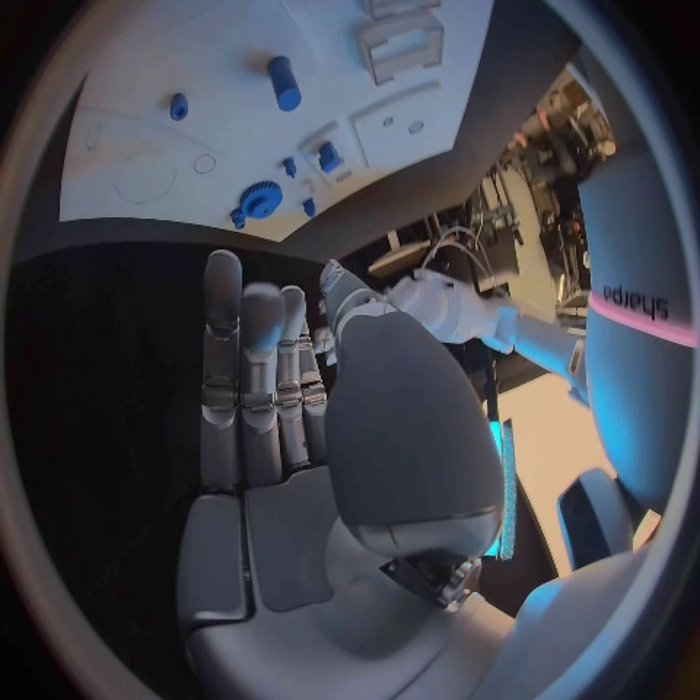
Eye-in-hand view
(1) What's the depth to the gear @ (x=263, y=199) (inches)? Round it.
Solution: 9 inches
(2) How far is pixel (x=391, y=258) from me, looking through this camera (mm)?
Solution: 1662 millimetres
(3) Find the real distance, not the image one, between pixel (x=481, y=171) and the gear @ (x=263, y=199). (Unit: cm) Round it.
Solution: 55 centimetres
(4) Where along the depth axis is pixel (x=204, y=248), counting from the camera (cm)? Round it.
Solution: 27 centimetres
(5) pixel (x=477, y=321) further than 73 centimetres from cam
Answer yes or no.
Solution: No
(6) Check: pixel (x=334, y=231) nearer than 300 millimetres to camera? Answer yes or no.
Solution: No
